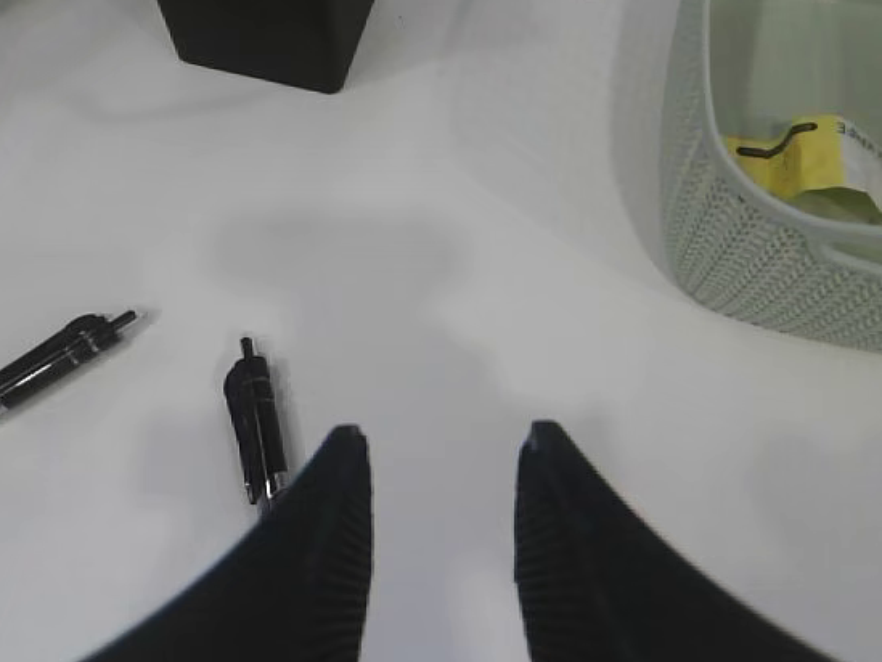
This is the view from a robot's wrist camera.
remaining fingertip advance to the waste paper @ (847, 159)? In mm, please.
187
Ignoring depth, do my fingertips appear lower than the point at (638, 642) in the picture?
no
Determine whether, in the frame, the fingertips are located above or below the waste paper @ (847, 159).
below
